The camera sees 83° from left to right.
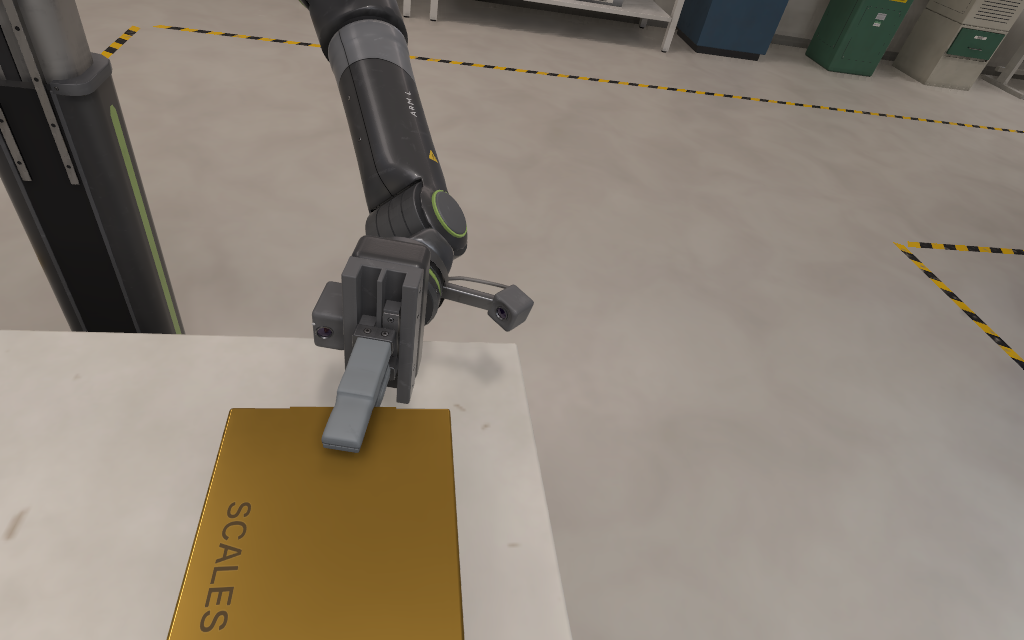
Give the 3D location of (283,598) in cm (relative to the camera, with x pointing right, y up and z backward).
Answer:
(-10.2, -12.5, -26.2)

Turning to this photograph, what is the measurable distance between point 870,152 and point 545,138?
7.146 ft

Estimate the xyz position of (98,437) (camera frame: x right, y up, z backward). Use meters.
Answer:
(-0.305, -0.087, -0.430)

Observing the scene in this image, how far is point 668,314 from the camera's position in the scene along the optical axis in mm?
2102

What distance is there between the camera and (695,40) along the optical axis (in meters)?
4.696

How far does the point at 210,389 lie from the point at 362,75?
29.0cm

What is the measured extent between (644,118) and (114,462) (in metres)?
3.502

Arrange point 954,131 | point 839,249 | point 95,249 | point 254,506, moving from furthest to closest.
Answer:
point 954,131 > point 839,249 > point 95,249 > point 254,506

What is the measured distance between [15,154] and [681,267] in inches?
81.14

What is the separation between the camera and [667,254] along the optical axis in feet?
7.874

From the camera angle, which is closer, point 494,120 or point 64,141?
point 64,141

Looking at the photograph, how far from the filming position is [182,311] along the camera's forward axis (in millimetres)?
1732

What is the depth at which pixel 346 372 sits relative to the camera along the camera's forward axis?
34.3 centimetres

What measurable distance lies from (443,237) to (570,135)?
2.863 meters

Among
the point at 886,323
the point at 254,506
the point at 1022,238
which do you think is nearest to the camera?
the point at 254,506

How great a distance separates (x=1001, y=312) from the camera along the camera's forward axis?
2.486 m

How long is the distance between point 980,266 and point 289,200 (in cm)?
312.9

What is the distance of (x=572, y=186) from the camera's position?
2.704 m

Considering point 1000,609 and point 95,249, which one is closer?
point 95,249

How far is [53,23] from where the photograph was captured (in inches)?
27.87

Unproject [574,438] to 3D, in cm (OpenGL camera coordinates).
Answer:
(17.3, -32.8, -161.6)

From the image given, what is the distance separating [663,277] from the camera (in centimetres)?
227.1
